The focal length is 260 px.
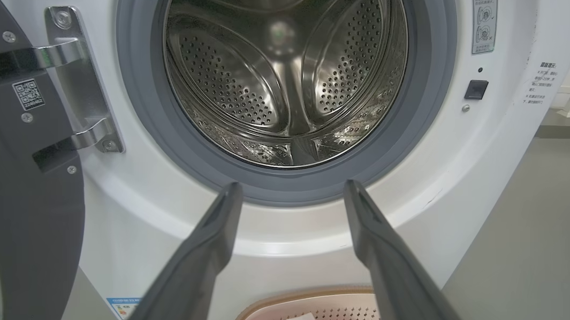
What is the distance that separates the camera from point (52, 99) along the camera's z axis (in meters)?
0.213

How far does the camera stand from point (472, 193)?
34.5 cm

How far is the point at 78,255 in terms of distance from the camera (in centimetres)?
26.9

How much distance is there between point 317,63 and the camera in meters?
0.569

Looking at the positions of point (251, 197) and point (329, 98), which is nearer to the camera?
point (251, 197)

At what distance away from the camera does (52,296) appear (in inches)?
9.87

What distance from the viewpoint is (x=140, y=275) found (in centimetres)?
40.1

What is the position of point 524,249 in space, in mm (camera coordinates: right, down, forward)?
(628, 239, 646)

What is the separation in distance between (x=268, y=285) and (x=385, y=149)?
0.281 metres

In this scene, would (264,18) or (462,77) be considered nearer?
(462,77)

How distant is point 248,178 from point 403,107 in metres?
0.218

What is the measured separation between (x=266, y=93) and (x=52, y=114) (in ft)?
1.444

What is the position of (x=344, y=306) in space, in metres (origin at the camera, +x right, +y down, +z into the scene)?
(0.099, 0.244, 0.443)

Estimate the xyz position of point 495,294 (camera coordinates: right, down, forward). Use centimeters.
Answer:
(46.6, 29.9, 55.5)

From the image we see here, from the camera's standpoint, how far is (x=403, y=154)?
0.322 metres

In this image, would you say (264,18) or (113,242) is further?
(264,18)

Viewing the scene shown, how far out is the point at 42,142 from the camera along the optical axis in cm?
21.2

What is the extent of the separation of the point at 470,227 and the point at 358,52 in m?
0.403

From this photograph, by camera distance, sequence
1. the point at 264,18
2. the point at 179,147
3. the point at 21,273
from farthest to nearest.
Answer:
the point at 264,18, the point at 179,147, the point at 21,273

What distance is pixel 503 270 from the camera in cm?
60.1

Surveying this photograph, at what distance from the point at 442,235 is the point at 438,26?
307mm

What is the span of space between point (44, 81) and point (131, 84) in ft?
0.216

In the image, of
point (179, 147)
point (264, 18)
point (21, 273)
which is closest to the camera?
point (21, 273)
